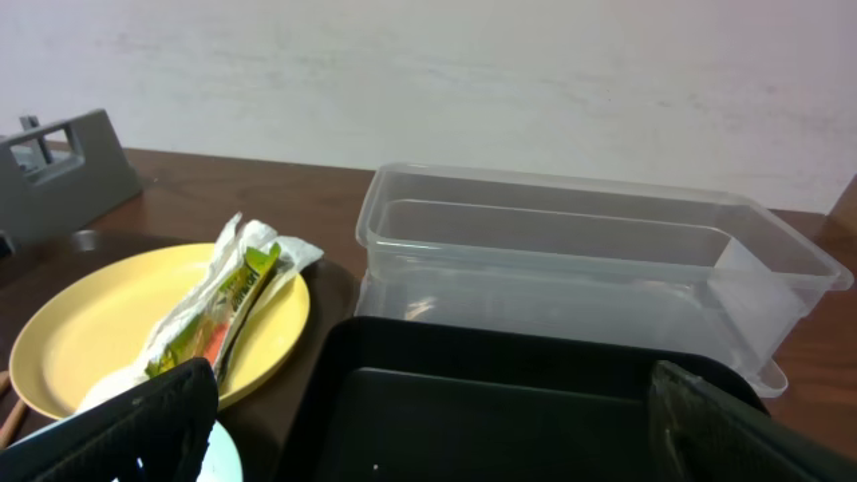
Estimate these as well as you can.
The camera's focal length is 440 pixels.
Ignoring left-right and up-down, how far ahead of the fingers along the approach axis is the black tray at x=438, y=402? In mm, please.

145

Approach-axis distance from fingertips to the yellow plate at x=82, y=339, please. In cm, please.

17.5

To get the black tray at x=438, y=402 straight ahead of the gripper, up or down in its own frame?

down

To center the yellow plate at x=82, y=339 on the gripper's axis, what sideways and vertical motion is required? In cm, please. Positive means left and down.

[24.4, 12.1]

